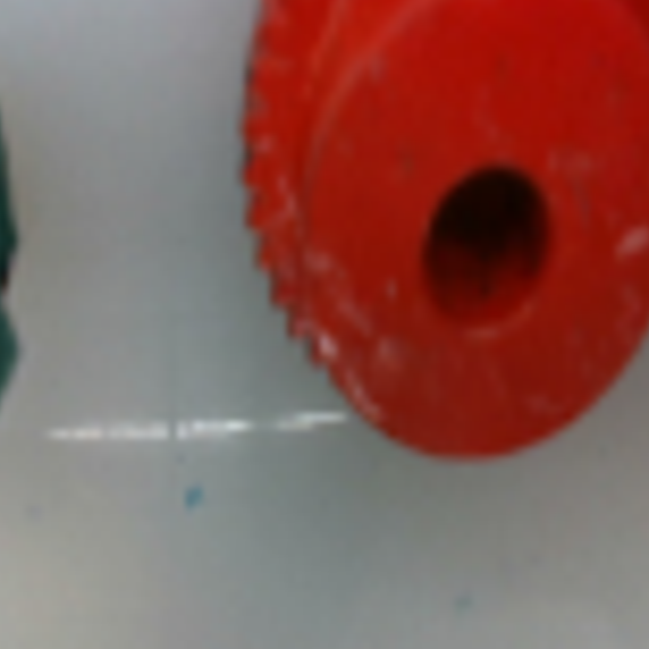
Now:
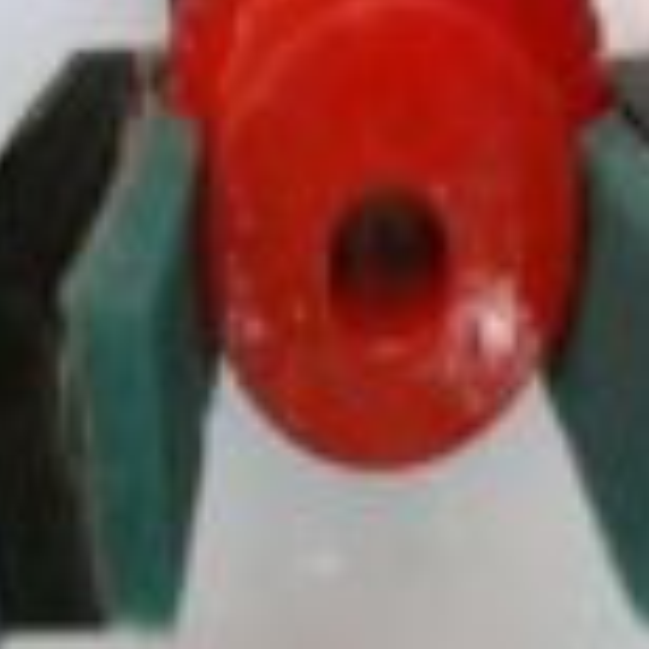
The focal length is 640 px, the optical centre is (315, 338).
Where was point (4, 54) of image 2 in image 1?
out of view
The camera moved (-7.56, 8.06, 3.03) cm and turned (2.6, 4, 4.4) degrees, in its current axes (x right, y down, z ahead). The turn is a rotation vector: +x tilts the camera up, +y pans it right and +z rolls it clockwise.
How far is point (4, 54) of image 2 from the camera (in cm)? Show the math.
In image 1: out of view, so can't triangulate
Depth ≈ 27.2 cm
